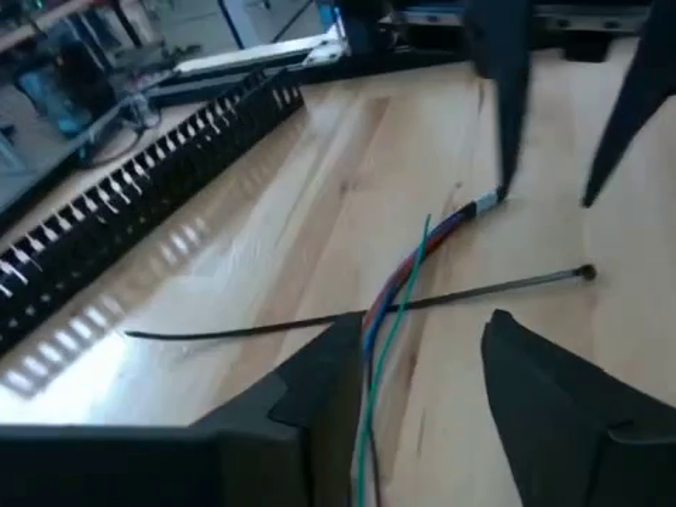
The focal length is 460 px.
(1) How far off is point (565, 320) from whoever took this picture?
(A) 15 inches
(B) 25 inches
(C) 6 inches
(D) 9 inches
Solution: D
(2) What's the camera depth reading for point (593, 82)?
(A) 15 inches
(B) 10 inches
Solution: A
(3) Does point (228, 466) appear deeper in the image than point (16, 164)?
(A) Yes
(B) No
Solution: B
(4) What distance is point (228, 26) from the camera at?
(A) 224 inches
(B) 88 inches
(C) 141 inches
Solution: C
(5) If you stretched a string from point (16, 164) straight to point (565, 320), how long would it be?
(A) 160 inches
(B) 337 inches
(C) 706 inches
(D) 77 inches
Solution: A
